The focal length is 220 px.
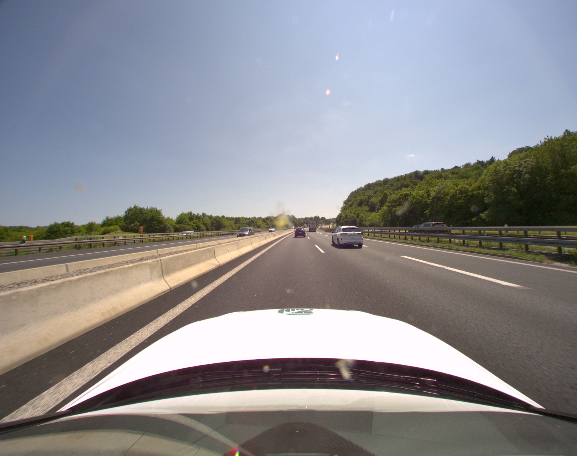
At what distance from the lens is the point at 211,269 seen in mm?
8010

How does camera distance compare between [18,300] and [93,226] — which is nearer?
[18,300]

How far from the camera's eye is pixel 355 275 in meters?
6.84

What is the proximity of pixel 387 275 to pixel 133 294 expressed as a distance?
21.8 feet

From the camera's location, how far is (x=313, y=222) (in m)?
74.7

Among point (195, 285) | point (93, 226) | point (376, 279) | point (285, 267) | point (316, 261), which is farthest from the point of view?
point (93, 226)

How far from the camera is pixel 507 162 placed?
4317 centimetres

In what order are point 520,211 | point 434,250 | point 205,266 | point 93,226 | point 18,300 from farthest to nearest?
point 93,226
point 520,211
point 434,250
point 205,266
point 18,300

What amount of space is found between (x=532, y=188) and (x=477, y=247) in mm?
39616

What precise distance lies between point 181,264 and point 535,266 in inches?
488

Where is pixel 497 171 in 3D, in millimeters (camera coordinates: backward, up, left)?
(-42742, 10712, -40614)

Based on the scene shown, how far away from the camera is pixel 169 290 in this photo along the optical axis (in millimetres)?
5366

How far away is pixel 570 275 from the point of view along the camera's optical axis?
6.45m

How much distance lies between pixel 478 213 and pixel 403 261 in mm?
54661

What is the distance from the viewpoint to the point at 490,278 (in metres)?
6.23

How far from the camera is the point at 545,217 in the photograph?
3772cm

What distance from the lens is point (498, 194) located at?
43512 millimetres

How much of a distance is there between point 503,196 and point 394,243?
130 feet

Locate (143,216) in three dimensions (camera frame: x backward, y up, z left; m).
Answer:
(-69.64, 3.22, 48.18)

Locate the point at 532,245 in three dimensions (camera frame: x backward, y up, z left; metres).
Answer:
(-9.81, -0.83, -10.89)

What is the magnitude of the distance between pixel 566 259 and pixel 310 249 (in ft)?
39.4

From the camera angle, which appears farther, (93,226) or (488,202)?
(93,226)

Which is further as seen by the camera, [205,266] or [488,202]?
[488,202]
